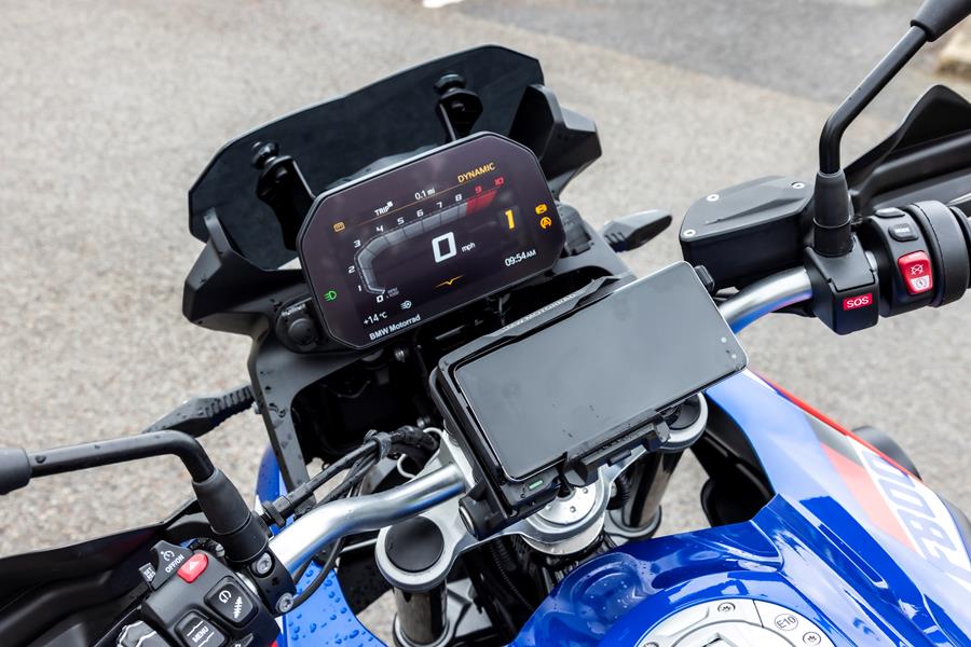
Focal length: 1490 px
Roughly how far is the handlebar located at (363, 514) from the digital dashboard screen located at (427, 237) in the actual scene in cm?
19.5
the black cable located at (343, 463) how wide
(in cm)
0.8
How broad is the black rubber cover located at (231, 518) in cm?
2.5
